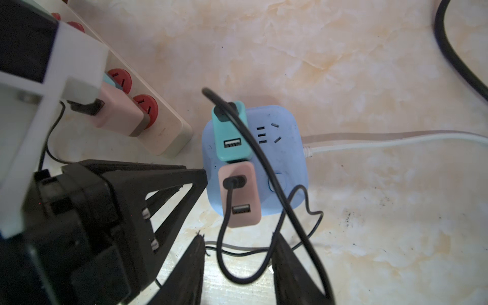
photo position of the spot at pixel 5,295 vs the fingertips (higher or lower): Lower
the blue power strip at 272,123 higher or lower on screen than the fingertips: Higher
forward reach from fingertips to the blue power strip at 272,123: 0.098 m
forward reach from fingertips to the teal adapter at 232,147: 0.047 m
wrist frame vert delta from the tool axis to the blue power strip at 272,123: Up by 0.032 m
